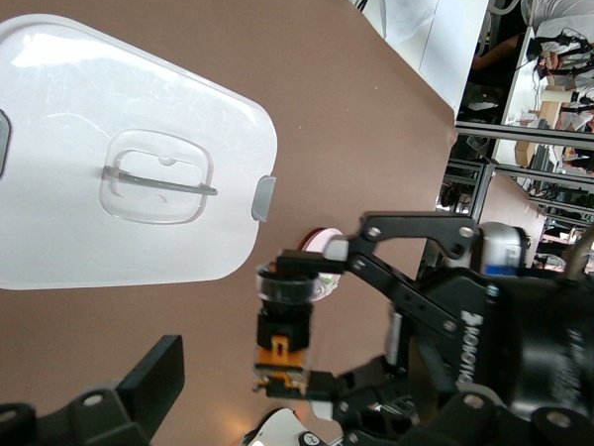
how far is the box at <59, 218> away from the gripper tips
29.0 cm
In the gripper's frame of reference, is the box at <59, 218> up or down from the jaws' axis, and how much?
up 4.1 cm
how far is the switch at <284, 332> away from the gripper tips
3.8 cm
